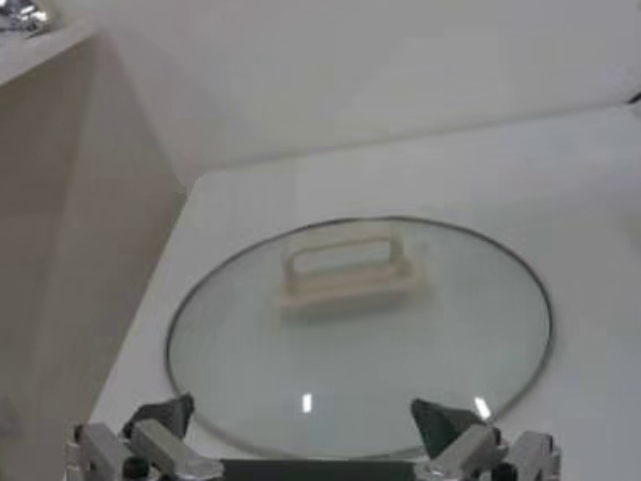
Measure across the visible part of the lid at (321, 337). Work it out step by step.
True span ≈ 27.5 cm
Edges: (169, 337), (551, 337)
Span in the image = 551 - 169 = 382 px
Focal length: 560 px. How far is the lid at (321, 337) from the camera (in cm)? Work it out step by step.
Depth = focal length * true span / span in the image = 560 * 27.5 / 382 = 40.3 cm
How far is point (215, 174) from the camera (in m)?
0.716
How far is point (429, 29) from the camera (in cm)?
63.6
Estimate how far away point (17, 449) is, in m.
1.076
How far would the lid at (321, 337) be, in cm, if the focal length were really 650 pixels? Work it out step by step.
Depth = focal length * true span / span in the image = 650 * 27.5 / 382 = 46.8 cm
